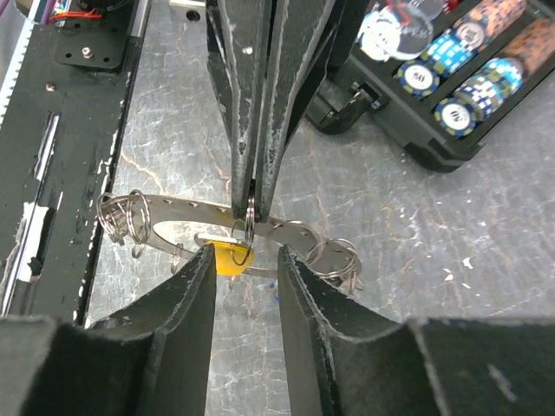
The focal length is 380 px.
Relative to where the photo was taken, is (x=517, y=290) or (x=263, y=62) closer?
(x=263, y=62)

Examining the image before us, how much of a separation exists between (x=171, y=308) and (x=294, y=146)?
322 mm

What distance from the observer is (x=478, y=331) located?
0.114 ft

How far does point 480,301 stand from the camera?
1.198ft

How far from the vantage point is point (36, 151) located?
34.9cm

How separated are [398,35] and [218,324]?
0.32 meters

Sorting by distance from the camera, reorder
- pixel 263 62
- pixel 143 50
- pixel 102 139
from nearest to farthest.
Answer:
pixel 263 62 < pixel 102 139 < pixel 143 50

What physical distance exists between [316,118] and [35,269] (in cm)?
30.2

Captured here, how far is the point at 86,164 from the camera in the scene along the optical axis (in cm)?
35.4

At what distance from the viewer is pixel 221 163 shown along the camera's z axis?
1.228ft

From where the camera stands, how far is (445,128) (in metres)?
0.36

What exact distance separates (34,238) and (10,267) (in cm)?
3.1

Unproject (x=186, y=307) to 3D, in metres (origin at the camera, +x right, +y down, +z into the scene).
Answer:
(-0.021, 0.023, 0.084)

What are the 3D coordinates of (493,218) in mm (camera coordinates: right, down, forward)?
(218, 11, 393)

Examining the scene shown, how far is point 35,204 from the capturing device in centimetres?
33.5

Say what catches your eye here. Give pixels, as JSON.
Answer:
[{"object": "keyring", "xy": [172, 209]}, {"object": "yellow key", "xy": [230, 256]}]

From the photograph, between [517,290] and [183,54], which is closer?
[517,290]

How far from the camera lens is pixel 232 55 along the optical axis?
0.11 m
